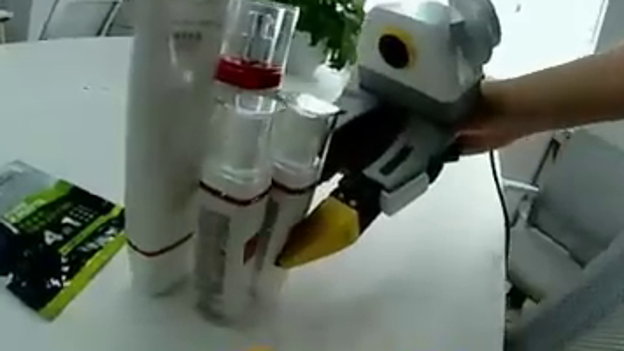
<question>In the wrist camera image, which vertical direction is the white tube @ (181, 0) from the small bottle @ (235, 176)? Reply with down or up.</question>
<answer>up</answer>
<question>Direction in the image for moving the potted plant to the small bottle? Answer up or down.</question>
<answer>down</answer>
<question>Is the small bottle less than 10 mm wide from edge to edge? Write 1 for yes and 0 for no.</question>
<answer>0</answer>
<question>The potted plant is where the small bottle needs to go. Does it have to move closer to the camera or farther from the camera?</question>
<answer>farther</answer>
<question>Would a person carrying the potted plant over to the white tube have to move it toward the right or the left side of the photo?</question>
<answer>left</answer>
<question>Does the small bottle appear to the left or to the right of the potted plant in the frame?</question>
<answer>left</answer>
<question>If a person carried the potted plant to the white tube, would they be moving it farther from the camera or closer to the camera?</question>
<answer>closer</answer>
